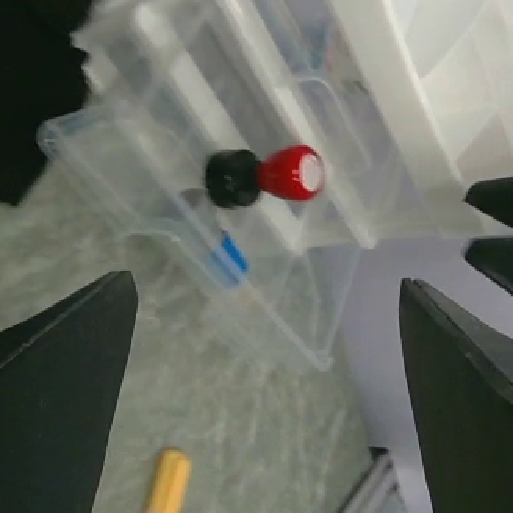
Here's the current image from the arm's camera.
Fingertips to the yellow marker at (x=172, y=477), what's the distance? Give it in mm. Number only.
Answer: 343
